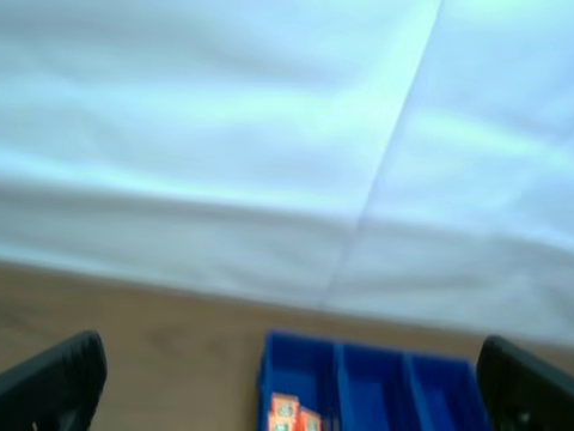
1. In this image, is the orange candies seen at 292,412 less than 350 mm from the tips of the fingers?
No.
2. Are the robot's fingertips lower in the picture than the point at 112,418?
No.
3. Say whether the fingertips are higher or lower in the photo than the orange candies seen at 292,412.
Higher.
